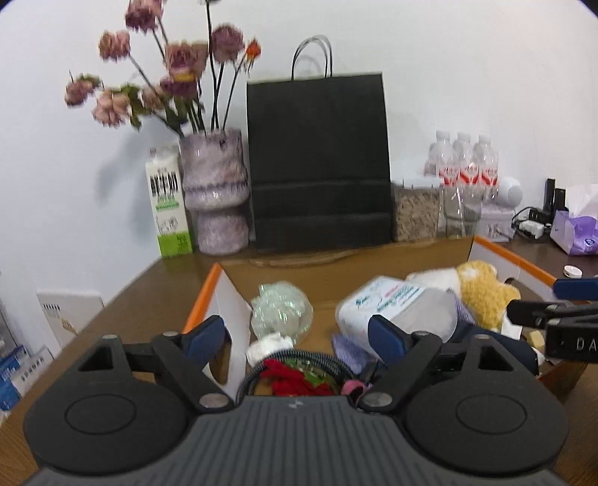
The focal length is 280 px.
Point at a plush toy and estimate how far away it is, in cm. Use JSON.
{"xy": [482, 295], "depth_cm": 23.0}
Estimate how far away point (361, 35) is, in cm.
48.2
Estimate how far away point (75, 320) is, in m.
0.778
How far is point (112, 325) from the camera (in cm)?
31.6
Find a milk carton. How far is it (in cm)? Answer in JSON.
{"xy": [168, 209], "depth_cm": 53.5}
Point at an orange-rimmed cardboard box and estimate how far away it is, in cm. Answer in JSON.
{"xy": [204, 295], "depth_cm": 23.1}
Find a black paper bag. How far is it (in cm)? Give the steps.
Location: (318, 165)
Opposite edges: (249, 169), (389, 158)
Size in the image = sqrt((389 - 249)**2 + (169 - 158)**2) = 140 px
Physical size ~ 25.6 cm
Distance from the camera = focal length * physical size / size in the image = 280 * 25.6 / 140 = 51.2 cm
